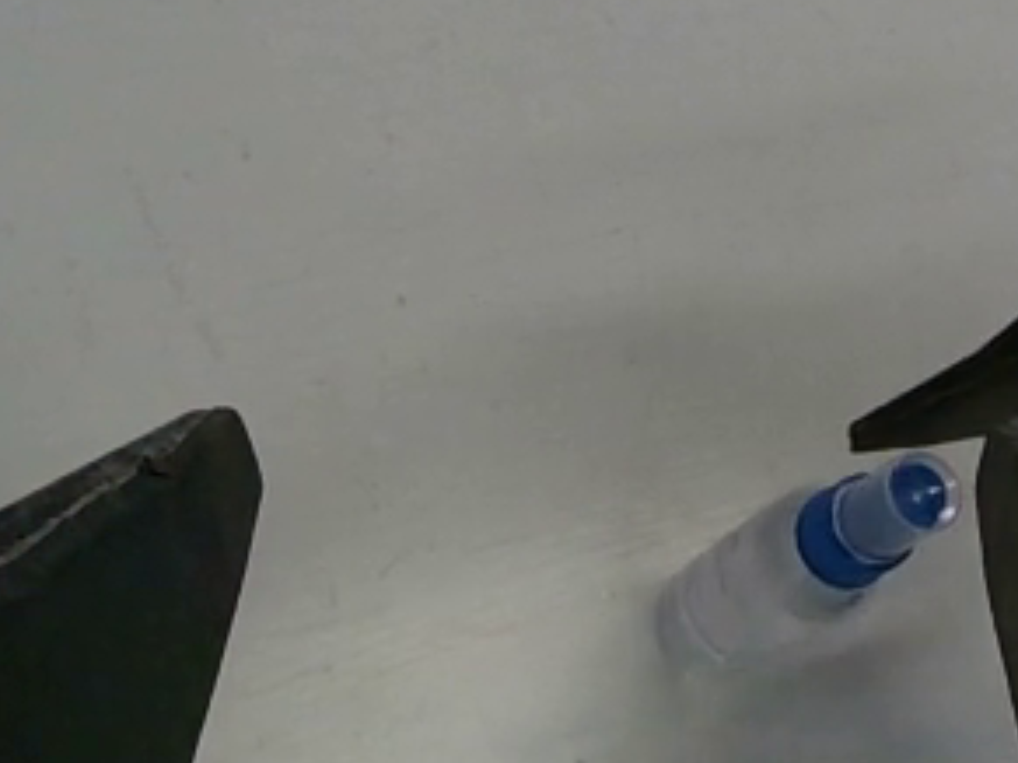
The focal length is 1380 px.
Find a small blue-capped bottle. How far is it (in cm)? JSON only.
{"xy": [806, 558], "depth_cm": 30.0}
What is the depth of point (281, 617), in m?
0.352
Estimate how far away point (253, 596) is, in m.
0.352
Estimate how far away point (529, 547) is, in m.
0.379
